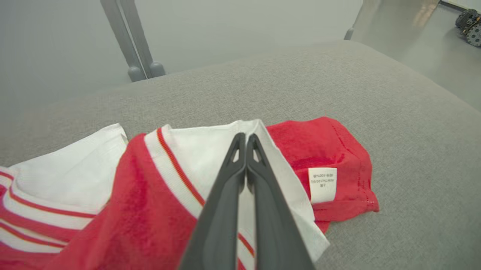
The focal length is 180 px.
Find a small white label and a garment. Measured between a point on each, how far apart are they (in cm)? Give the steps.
Small white label: pixel (323, 175), depth ≈ 16.3 cm
Garment: pixel (326, 147), depth ≈ 18.2 cm
Offset across the image ≈ 2.6 cm
Depth offset = 18.2 - 16.3 = 1.9 cm
Straight-line distance = √(offset across the image² + depth offset²) = √(2.6² + 1.9²) = 3.2 cm
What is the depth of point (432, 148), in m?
0.259
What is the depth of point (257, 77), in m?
0.344
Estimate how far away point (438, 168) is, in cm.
23.9
